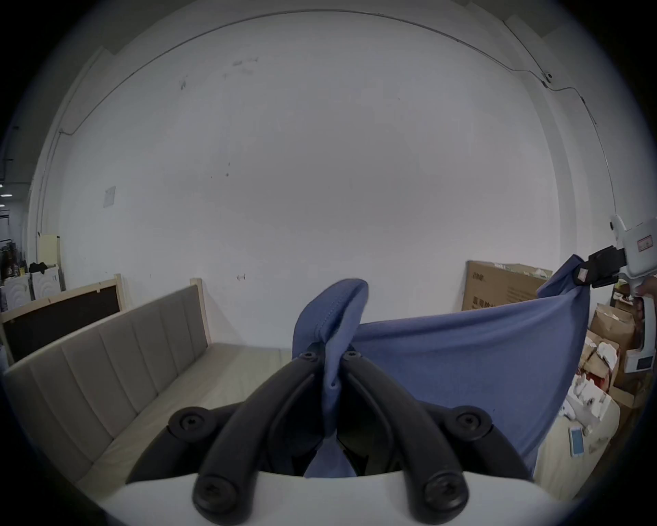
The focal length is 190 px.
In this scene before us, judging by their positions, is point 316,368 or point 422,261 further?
point 422,261

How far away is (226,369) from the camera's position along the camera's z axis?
0.748m

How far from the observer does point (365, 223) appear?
92.7cm

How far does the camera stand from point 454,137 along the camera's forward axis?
2.809ft

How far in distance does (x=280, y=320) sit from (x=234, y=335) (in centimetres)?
31.4

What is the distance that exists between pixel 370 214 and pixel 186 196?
1.039 m

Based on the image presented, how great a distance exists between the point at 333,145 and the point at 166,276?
1.246 m

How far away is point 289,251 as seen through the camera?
3.084 ft

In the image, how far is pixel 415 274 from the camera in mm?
964

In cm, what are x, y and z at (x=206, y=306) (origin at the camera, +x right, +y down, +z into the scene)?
(-70.9, 24.6, 97.0)

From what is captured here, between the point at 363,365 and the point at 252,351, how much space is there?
105.5 cm

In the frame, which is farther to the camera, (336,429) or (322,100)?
(322,100)

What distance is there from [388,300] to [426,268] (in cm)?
27.1

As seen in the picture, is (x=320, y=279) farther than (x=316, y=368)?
Yes

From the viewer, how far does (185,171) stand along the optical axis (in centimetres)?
86.7

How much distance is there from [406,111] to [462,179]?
1.682 feet

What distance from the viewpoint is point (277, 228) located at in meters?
0.925

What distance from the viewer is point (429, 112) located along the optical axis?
836mm

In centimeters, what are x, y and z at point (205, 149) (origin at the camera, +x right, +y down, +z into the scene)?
(-71.8, -66.5, 85.5)

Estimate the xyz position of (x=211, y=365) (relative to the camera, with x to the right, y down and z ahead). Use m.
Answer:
(-0.576, 0.499, 0.759)

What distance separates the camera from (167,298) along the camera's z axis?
66.1 centimetres
